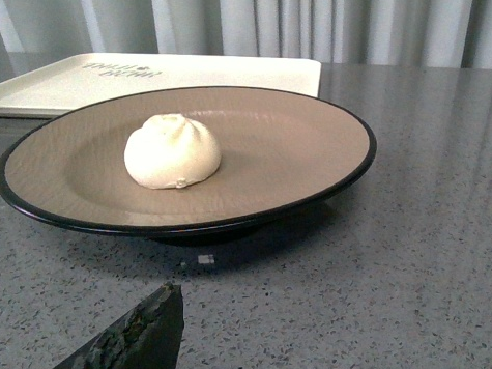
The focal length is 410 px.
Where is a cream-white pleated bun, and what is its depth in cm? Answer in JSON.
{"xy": [173, 152], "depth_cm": 24.0}
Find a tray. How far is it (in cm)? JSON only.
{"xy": [81, 80], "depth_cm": 56.5}
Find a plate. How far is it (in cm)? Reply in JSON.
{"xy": [294, 147], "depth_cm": 30.2}
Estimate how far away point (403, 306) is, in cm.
20.3
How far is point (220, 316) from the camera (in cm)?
19.5
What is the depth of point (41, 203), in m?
0.191
